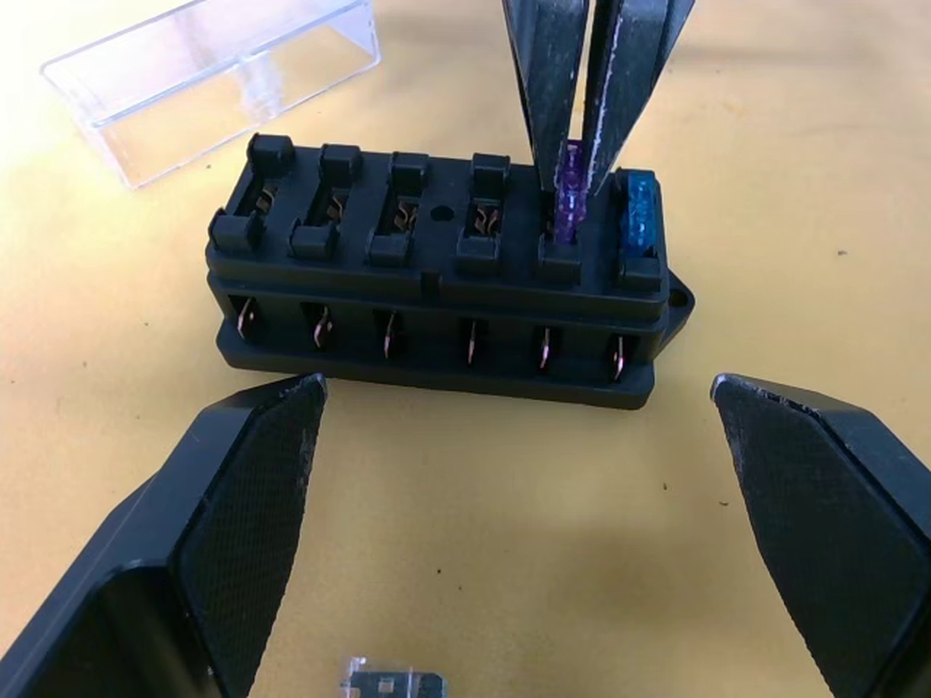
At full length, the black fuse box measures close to 107 millimetres.
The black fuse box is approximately 50 millimetres in width.
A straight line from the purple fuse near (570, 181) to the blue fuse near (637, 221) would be 15 millimetres long.
